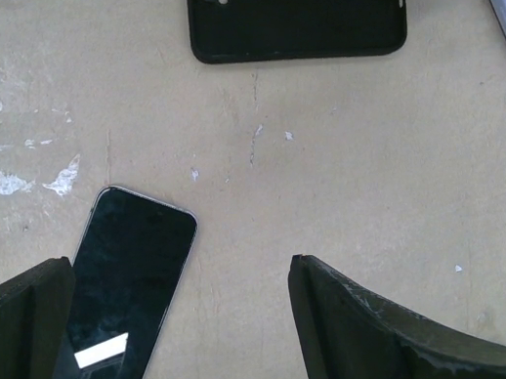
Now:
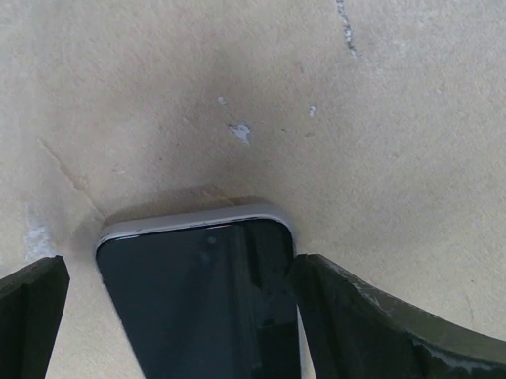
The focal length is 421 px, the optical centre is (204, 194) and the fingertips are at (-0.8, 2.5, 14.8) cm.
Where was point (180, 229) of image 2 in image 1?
[148, 199]
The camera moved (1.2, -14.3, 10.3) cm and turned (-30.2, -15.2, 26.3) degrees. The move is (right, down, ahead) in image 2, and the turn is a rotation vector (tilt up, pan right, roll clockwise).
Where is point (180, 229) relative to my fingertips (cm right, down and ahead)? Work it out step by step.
Match in image 1: (148, 199)
Lens distortion: small
Corrected for the turn = (148, 199) rotated by (30.2, 15.2, -26.3) degrees = (212, -35)
Shift in y = -35 - 229 = -264 px
Pixels from centre = -35 - 194 = -229 px
Depth = (focal length * move down - pixels from centre * move ahead) / shift = (421 * (-14.3) - (-229) * 10.3) / (-264) = (-6020.3 - (-2358.7)) / (-264) = -3661.6 / (-264) = 13.9 cm
Right of the camera = (x - centre x) * depth / focal length = (180 - 204) * 13.9 / 421 = -0.8 cm
Down from the camera = (y - centre y) * depth / focal length = (229 - 194) * 13.9 / 421 = 1.2 cm
From the fingertips = (right, down, depth) - fingertips = (-0.8, 1.2, 13.9) - (-0.8, 2.5, 14.8) = (0.0, -1.3, -0.9) cm
Would the fingertips close on that exact spot? maybe
